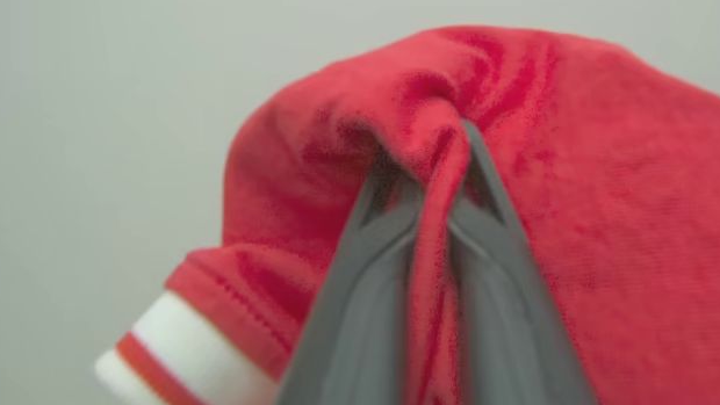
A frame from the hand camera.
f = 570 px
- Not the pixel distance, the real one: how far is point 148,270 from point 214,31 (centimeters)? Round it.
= 26
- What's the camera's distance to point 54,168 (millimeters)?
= 630
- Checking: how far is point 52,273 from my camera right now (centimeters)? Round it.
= 67
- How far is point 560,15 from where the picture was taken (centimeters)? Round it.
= 47
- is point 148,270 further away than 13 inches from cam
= yes
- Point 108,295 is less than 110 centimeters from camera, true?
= yes
